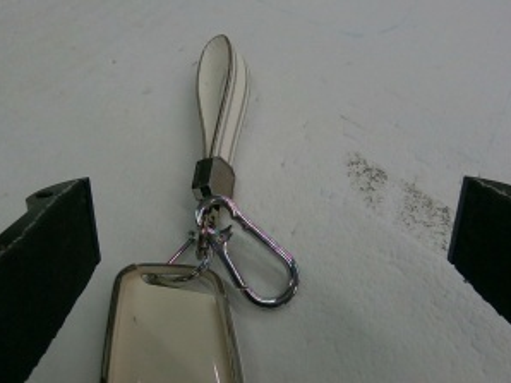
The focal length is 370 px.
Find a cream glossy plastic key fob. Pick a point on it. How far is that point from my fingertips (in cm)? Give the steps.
Where the fingertips would meet: at (262, 198), depth ~ 11.2 cm
Cream glossy plastic key fob: at (174, 327), depth ~ 11.4 cm
Ahead = object depth - fingertip depth = 11.4 - 11.2 = 0.2 cm
Right of the fingertips ~ -2.7 cm
Down from the fingertips ~ 4.0 cm
Total distance = sqrt(ahead**2 + right**2 + down**2) = sqrt(0.2**2 + (-2.7)**2 + 4.0**2) = 4.8 cm
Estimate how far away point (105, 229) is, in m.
0.144
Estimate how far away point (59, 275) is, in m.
0.076
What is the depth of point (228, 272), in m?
0.131
